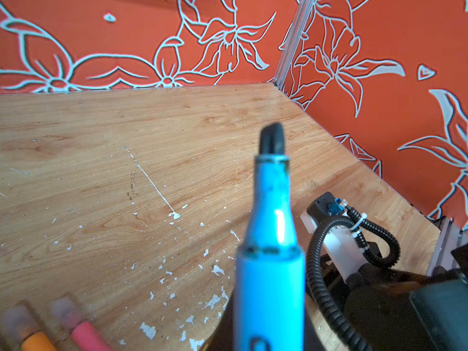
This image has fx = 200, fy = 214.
(1) What's the depth of the pink pen at [85, 335] in this frame?
Solution: 20.1 cm
(2) how long is the thing, the pen cap at [64, 311]
Solution: 3.6 cm
